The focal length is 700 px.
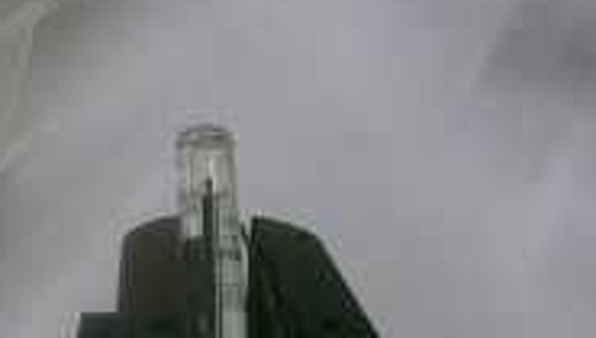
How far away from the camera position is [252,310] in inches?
3.51

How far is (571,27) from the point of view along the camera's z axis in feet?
1.242

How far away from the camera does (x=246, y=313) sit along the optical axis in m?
0.088

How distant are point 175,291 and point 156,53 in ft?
0.623

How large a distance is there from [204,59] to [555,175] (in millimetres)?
155

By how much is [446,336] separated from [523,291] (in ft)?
0.141

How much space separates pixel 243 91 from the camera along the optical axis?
0.267m

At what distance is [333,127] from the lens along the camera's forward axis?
0.914 ft

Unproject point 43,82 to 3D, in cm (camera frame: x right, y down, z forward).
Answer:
(-8.6, -3.0, 22.9)

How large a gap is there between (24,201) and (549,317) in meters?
0.194

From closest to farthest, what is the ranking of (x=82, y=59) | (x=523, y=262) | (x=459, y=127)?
(x=82, y=59)
(x=523, y=262)
(x=459, y=127)

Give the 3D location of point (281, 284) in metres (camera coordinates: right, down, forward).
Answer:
(-0.002, 0.014, 0.087)

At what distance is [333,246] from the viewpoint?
0.250 metres

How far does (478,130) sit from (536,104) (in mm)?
39

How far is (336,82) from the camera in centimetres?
29.1

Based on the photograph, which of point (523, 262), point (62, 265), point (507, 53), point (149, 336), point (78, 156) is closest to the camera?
point (149, 336)

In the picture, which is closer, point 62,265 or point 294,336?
point 294,336

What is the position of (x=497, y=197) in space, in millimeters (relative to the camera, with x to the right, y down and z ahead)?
(76, 12, 297)

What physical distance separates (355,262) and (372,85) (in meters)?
0.083

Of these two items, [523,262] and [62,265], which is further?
[523,262]

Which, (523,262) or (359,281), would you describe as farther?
(523,262)

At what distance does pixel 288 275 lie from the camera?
0.089 meters

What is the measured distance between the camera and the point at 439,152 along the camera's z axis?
0.971 feet
